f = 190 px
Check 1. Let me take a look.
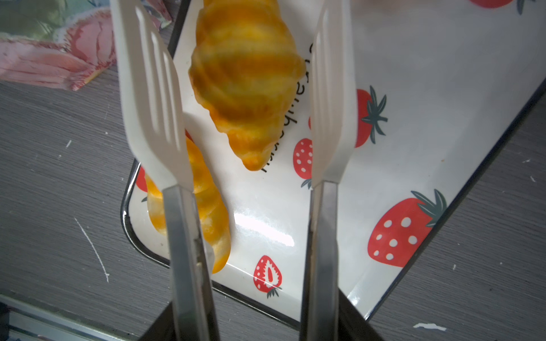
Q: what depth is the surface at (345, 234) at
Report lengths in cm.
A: around 18.8 cm
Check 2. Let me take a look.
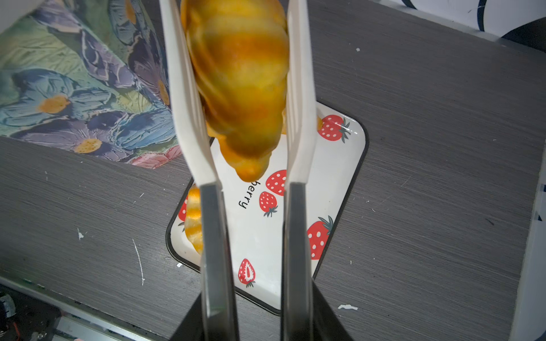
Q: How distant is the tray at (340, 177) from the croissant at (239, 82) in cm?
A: around 31.9 cm
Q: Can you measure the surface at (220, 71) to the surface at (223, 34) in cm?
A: around 1.3 cm
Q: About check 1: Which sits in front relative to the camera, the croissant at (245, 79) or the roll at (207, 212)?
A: the croissant
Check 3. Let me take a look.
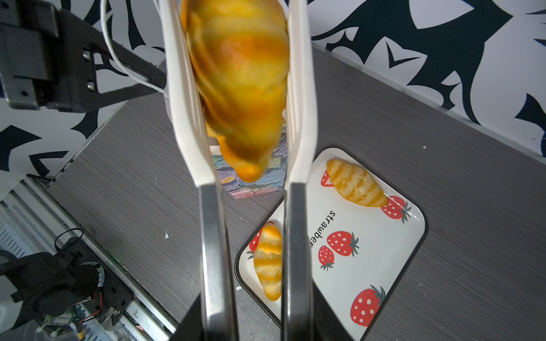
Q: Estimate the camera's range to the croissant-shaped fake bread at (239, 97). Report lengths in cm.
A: around 8.9 cm
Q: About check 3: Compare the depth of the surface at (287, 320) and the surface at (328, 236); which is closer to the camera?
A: the surface at (287, 320)
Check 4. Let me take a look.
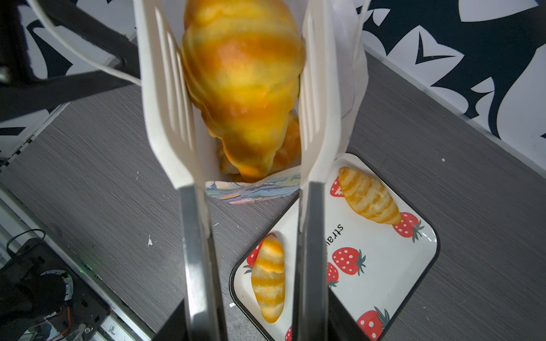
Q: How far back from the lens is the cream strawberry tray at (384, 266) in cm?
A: around 36.8 cm
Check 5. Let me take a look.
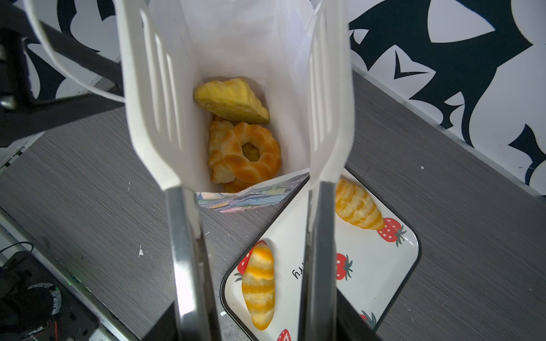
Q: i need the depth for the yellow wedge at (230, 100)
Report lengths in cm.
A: around 28.0 cm
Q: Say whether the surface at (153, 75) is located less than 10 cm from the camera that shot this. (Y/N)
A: Y
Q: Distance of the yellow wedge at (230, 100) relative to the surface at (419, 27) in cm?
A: around 41.1 cm
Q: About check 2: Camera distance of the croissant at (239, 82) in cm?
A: around 8.4 cm
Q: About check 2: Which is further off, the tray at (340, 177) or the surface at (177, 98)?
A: the tray at (340, 177)
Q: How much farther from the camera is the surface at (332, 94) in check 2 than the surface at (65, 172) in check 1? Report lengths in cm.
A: 18.0 cm
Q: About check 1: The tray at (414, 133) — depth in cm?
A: around 16.3 cm
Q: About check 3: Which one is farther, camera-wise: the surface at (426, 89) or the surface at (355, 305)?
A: the surface at (426, 89)
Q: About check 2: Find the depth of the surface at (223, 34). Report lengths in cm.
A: around 7.8 cm
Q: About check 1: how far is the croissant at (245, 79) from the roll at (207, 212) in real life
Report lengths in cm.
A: around 10.1 cm
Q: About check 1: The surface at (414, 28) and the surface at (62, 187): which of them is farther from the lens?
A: the surface at (62, 187)
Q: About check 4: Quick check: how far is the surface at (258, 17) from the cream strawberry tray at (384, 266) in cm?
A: around 43.9 cm
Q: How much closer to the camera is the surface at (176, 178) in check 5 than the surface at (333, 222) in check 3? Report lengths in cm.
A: 34.8 cm
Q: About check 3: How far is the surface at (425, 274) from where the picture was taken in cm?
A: around 38.2 cm
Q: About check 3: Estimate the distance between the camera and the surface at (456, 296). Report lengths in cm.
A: around 37.0 cm
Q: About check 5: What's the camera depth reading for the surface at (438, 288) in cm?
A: around 38.8 cm
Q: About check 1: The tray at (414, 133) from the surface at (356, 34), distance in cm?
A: around 9.0 cm
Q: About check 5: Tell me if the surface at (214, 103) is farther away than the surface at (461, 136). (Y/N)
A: N
